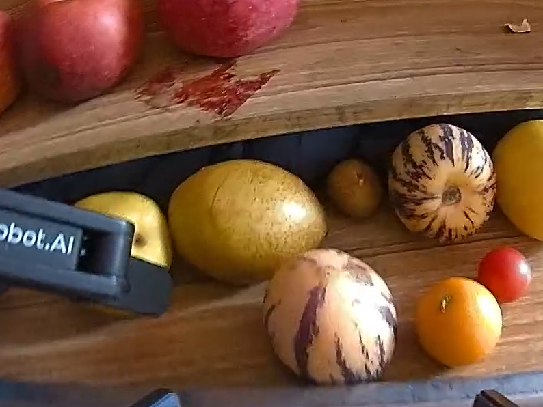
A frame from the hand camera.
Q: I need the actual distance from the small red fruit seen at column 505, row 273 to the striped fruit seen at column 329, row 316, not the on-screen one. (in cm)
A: 8.4 cm
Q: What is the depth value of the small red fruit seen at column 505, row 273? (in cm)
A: 21.0 cm
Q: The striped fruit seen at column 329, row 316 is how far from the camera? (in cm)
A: 17.6 cm
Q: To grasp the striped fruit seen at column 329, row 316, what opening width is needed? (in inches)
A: 1.9 in
